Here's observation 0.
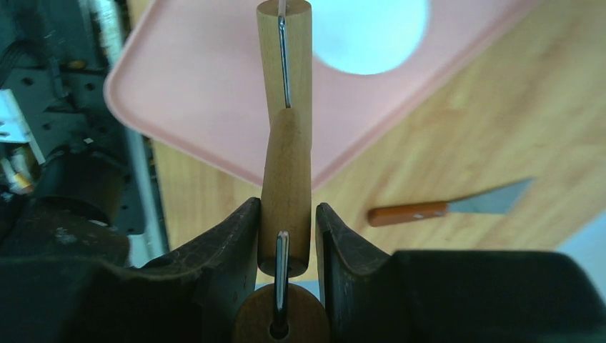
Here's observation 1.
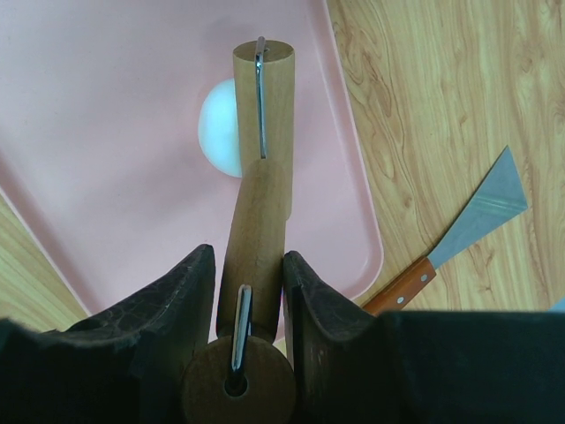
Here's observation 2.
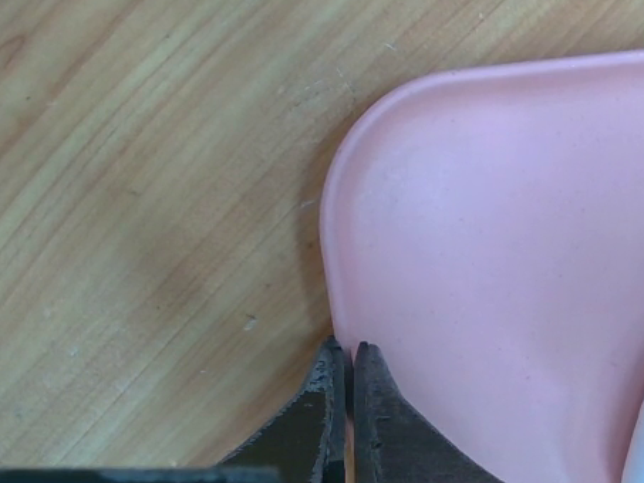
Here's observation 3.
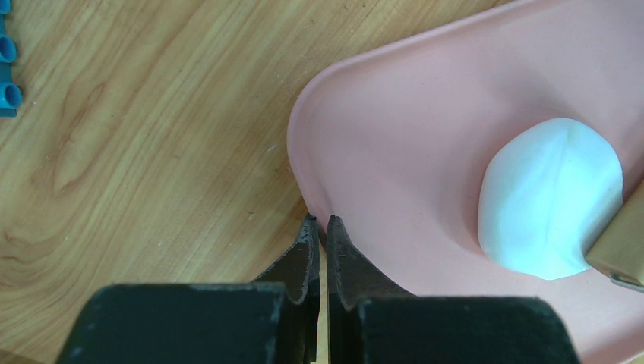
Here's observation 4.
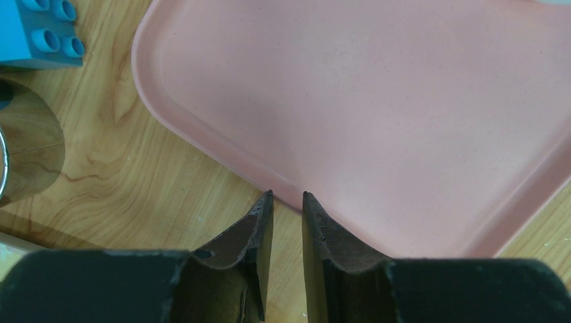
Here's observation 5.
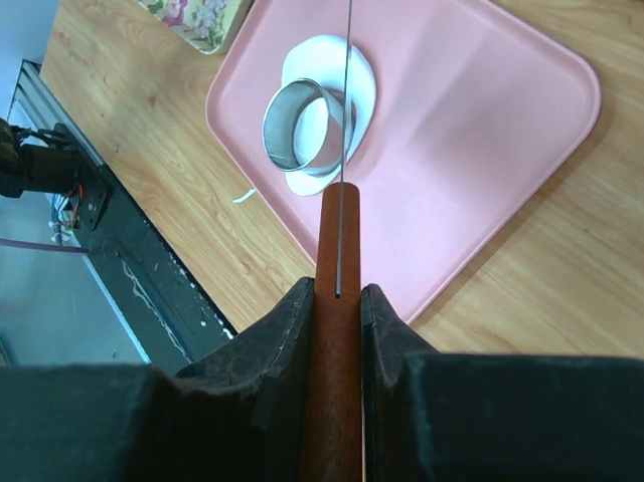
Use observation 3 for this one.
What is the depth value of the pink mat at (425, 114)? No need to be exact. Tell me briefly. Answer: Maybe 0.16 metres.
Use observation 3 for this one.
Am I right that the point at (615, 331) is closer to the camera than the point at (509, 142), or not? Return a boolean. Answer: false
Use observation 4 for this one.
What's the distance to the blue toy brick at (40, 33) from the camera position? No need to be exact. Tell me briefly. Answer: Estimated at 0.12 metres.
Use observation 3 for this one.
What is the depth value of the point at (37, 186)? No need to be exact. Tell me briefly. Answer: It's about 0.13 metres away.
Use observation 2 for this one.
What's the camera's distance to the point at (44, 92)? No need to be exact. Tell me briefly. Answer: The depth is 0.14 metres.
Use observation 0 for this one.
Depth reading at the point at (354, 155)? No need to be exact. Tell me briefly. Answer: The camera is 0.33 metres from the point at (354, 155).
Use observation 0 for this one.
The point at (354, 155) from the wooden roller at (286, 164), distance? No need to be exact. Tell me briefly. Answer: 0.20 metres
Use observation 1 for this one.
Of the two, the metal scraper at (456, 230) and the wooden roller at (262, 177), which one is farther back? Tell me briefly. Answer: The more distant is the metal scraper.
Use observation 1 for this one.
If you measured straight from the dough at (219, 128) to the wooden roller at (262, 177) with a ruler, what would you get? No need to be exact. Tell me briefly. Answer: 0.07 metres
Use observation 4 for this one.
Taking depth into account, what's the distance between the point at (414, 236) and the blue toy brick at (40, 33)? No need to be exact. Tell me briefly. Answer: Approximately 0.21 metres.
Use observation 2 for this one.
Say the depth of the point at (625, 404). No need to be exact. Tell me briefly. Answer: Close to 0.17 metres.
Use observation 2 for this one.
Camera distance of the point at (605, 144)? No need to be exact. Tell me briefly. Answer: The depth is 0.16 metres.
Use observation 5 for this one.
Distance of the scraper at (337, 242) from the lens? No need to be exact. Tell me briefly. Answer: Close to 0.14 metres.
